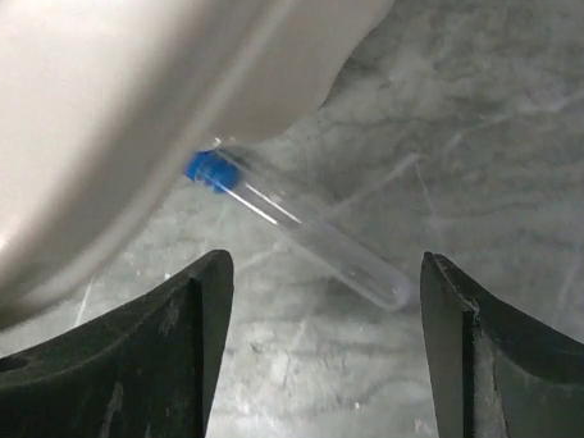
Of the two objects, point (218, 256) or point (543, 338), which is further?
point (218, 256)

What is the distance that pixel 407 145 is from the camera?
0.561 ft

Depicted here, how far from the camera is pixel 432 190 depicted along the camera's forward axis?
17.0 cm

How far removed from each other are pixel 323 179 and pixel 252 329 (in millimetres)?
56

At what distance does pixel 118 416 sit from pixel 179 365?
0.03 metres

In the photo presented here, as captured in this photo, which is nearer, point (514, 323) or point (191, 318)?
point (514, 323)

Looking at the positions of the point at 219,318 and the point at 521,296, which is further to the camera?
the point at 521,296

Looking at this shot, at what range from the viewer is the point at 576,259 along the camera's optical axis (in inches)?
6.34

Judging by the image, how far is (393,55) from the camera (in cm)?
17.0

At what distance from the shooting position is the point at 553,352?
76 millimetres

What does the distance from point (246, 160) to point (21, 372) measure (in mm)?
115

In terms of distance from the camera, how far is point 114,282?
20.0cm

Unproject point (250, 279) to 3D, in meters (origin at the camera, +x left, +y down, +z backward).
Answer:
(0.013, 0.020, -0.188)

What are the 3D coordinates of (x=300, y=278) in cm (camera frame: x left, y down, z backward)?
(-0.3, 1.9, -18.4)

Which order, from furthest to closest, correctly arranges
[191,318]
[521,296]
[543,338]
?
[521,296] > [191,318] > [543,338]

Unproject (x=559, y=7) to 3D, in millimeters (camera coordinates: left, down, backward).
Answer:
(-80, -63, -156)

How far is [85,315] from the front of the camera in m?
0.20

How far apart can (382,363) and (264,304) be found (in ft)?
0.14

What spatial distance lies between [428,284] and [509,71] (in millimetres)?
77

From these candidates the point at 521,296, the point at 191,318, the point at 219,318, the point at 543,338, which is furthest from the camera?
the point at 521,296

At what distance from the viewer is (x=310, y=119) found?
0.18 m

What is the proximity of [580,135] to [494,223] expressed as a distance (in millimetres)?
37

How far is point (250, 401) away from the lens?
0.629 ft
